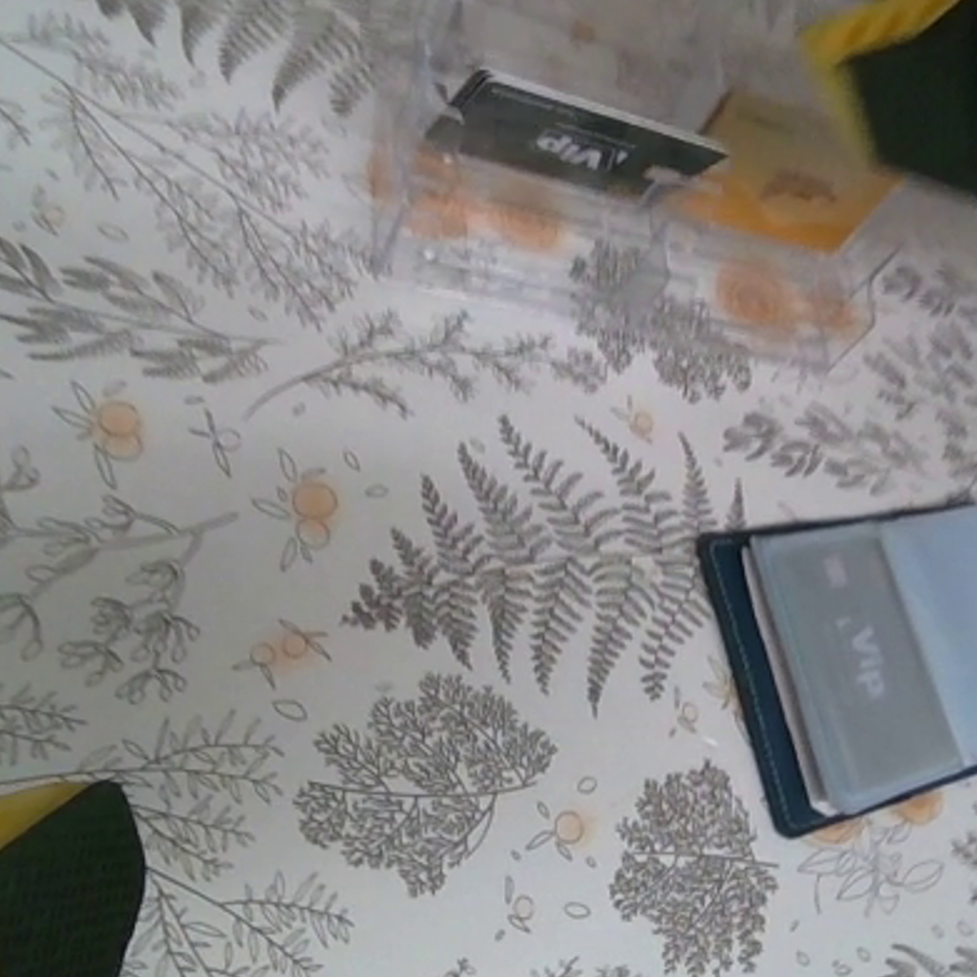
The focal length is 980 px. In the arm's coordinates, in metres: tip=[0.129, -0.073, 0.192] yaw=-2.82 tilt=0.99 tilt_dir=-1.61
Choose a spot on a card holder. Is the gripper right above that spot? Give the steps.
Card holder: pixel (900, 668)
Spot straight below the gripper: (244, 891)
Error right in the picture ≈ 0.219 m
Error up in the picture ≈ 0.077 m
Picture right, in the arm's axes = (cos(yaw), sin(yaw)) = (cos(-2.82), sin(-2.82)) = (-0.949, -0.316)
Picture up, in the arm's axes = (-sin(yaw), cos(yaw)) = (0.316, -0.949)
Move = error right * picture right + error up * picture up = 0.219 * (-0.949, -0.316) + 0.077 * (0.316, -0.949) = (-0.183, -0.142) m
Goal = tip + move = (0.129, -0.073) + (-0.183, -0.142) = (-0.054, -0.215) m
Length of the move = sqrt((-0.183)^2 + (-0.142)^2) = 0.232 m
Lined up (within 0.02 m)? 0.232 >= 0.02, so no
